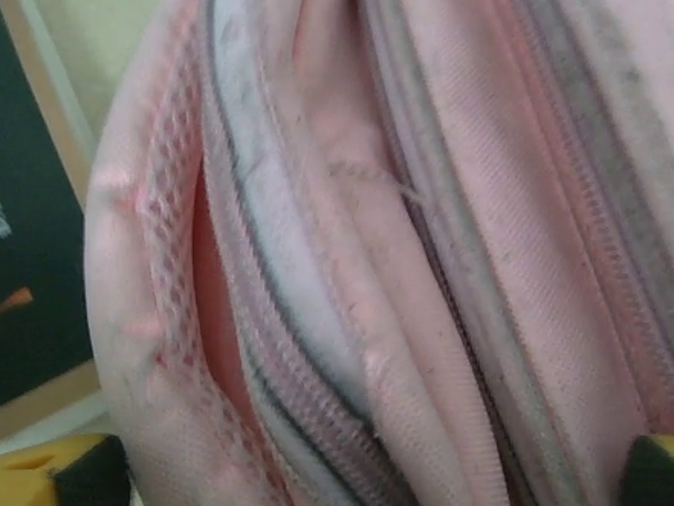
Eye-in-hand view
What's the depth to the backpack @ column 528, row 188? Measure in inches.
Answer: ~3.6 inches
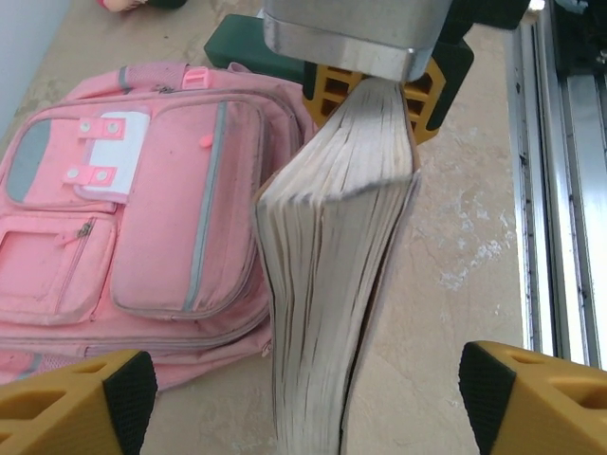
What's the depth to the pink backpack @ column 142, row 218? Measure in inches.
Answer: ~13.2 inches
